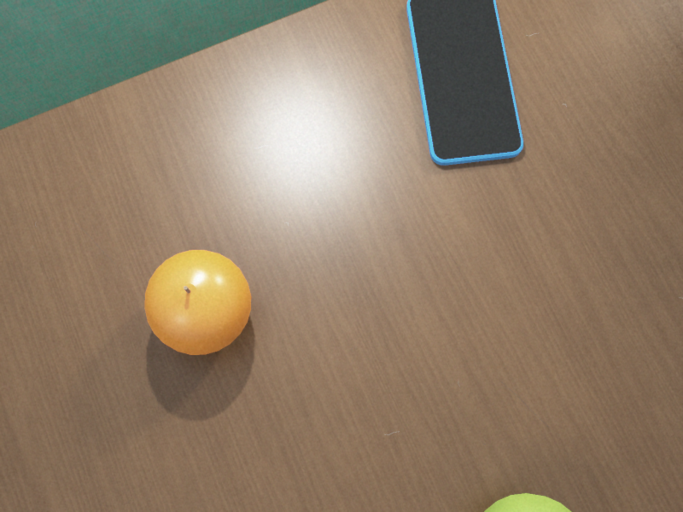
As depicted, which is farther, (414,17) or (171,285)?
(414,17)

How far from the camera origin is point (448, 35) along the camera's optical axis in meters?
0.59

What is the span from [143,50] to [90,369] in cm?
41.3

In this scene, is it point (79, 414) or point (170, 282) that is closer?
point (170, 282)

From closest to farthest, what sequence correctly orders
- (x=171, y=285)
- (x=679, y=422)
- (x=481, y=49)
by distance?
(x=171, y=285) < (x=679, y=422) < (x=481, y=49)

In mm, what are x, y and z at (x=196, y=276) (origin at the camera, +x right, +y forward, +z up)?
(-92, 479, -13)

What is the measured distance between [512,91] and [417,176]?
0.325 ft

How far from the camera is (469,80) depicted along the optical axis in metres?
0.58

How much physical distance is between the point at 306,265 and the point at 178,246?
0.10 metres

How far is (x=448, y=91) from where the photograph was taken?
0.57 meters

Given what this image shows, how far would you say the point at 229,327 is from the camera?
486mm

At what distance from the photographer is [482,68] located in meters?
0.58

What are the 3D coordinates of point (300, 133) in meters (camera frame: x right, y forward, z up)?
(-0.032, 0.574, 0.093)

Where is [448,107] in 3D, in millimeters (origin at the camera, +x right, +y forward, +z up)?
(81, 570, 113)

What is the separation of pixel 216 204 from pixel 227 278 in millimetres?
92

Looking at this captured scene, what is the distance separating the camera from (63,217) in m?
0.56

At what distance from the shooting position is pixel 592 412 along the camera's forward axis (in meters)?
0.52

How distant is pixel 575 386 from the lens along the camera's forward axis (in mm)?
522

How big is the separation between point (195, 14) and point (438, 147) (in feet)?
1.20

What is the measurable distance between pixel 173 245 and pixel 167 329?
0.299 ft

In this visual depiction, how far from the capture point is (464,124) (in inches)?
22.30

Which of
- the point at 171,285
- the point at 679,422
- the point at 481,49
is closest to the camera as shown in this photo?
the point at 171,285

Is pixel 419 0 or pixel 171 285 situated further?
pixel 419 0
